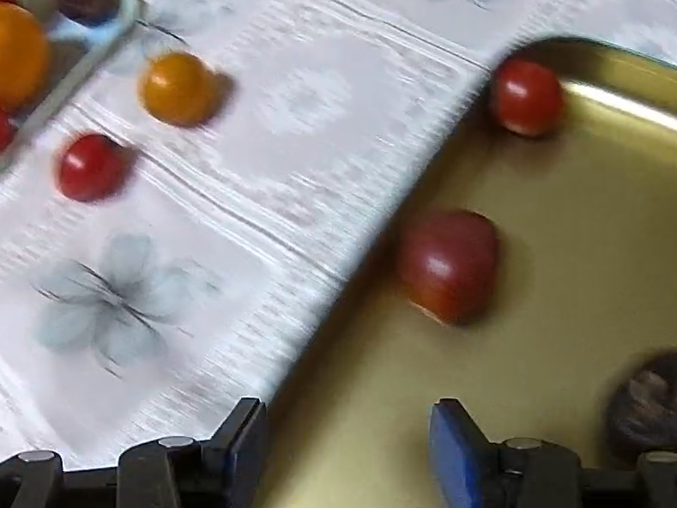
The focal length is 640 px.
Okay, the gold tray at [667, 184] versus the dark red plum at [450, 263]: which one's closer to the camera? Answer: dark red plum
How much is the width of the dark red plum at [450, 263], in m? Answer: 0.039
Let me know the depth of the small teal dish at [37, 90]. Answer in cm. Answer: 35.3
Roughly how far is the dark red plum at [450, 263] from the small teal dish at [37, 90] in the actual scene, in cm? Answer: 28.4
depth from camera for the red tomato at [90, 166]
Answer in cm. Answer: 29.3
